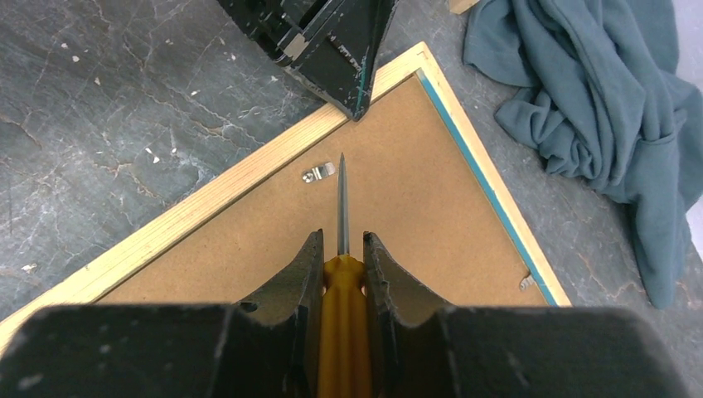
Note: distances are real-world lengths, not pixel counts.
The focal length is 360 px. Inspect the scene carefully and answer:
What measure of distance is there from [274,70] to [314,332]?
0.604 ft

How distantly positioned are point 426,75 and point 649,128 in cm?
20.8

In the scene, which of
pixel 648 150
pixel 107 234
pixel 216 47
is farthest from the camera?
pixel 648 150

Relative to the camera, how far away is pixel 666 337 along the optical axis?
16.21 inches

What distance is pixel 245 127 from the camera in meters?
0.213

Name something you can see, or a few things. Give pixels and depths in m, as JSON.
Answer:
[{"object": "yellow-handled screwdriver", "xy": [341, 298], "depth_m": 0.109}, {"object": "small metal clip", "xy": [318, 173], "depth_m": 0.219}]

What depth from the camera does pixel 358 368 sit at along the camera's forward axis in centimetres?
9.2

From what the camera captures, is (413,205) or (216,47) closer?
(216,47)

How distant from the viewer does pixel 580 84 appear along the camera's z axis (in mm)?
287

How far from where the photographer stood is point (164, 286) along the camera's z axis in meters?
0.182

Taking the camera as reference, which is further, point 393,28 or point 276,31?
point 393,28

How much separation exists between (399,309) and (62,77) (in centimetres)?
20.0

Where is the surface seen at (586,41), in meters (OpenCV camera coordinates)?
(0.180, -0.121, 0.270)

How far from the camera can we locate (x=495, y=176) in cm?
27.4

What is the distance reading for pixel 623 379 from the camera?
30 millimetres

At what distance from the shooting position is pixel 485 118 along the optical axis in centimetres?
30.1

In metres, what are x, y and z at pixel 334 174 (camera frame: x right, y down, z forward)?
(-0.010, -0.016, 0.226)

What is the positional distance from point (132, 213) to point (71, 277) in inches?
1.59
